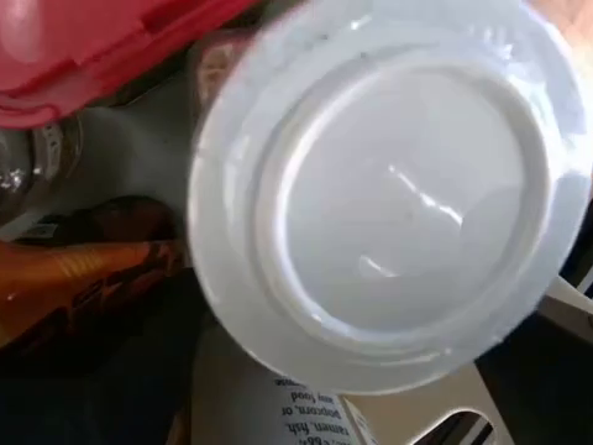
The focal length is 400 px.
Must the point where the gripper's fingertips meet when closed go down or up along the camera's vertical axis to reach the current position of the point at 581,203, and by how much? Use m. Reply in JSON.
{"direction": "up", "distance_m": 0.020}

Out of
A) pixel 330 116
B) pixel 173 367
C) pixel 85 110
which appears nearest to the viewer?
pixel 330 116

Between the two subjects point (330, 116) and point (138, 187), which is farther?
point (138, 187)

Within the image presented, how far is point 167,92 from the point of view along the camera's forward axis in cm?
12.8

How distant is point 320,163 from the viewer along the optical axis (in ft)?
0.120

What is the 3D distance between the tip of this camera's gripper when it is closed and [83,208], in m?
0.085

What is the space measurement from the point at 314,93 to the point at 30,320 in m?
0.054

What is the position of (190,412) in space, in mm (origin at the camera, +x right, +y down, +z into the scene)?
(-25, 45, 94)

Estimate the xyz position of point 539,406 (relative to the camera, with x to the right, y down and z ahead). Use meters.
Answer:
(0.046, 0.035, 0.075)

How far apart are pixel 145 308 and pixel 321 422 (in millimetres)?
47

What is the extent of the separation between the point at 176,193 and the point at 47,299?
0.078 meters

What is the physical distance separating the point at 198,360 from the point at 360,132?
0.285 ft

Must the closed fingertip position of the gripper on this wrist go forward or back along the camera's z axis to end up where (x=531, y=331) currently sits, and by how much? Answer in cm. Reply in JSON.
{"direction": "back", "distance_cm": 3.3}

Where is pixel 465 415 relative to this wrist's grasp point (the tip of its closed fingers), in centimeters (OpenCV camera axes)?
(7.0, 7.5, 8.3)

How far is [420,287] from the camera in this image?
43 millimetres

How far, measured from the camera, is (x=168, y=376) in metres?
0.084

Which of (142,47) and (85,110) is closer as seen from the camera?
(142,47)

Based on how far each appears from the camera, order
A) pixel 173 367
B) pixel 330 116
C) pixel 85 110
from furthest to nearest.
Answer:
pixel 85 110, pixel 173 367, pixel 330 116

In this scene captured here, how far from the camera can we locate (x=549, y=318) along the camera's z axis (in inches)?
2.86

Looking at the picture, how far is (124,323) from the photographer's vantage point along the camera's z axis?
0.073 meters

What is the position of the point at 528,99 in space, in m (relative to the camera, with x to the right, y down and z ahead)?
(0.023, -0.012, 0.039)

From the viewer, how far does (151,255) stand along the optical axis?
89mm

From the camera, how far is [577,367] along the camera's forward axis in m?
0.066

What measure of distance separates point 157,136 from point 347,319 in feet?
0.357

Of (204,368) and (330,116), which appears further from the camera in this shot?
(204,368)

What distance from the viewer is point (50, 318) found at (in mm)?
63
